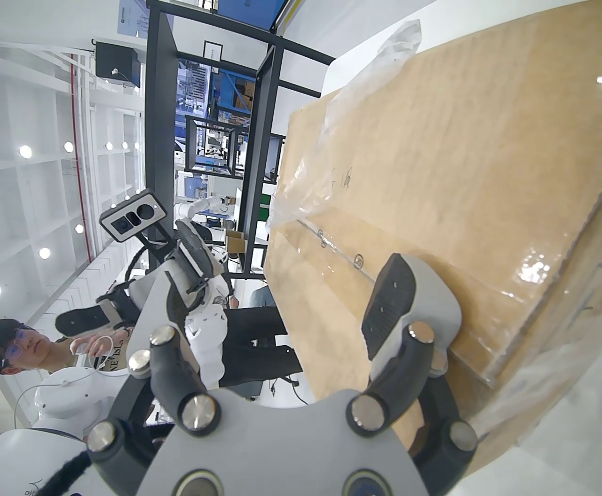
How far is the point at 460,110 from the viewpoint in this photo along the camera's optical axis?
84 millimetres

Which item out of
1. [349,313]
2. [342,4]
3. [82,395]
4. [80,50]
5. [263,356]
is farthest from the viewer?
[80,50]

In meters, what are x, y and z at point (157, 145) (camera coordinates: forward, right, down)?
(0.658, -0.410, -0.301)

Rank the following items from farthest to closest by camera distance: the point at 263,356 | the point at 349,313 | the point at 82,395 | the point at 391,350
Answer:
the point at 263,356, the point at 82,395, the point at 349,313, the point at 391,350

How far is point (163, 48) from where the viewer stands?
0.600 m

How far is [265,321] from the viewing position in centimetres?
108.6

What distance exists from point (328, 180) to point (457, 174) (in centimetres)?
10.6

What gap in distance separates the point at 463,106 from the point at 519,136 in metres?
0.026

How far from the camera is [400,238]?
0.111 meters

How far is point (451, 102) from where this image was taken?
0.287ft

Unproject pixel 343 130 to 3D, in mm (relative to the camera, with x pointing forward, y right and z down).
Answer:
(165, 36, -86)

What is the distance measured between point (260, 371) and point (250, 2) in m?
4.196

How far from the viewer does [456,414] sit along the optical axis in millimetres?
65

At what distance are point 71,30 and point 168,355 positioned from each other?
4.321 m

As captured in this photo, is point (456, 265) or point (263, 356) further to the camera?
point (263, 356)

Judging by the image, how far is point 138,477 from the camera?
50mm

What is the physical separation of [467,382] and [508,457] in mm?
211

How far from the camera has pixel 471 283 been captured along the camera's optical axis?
82 millimetres

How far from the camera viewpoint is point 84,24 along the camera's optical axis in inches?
90.67

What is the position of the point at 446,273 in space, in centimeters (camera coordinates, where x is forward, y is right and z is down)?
(9.1, 6.2, 1.1)

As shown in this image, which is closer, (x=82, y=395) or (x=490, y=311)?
(x=490, y=311)

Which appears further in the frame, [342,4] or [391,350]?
[342,4]

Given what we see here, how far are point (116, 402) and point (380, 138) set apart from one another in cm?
16.2
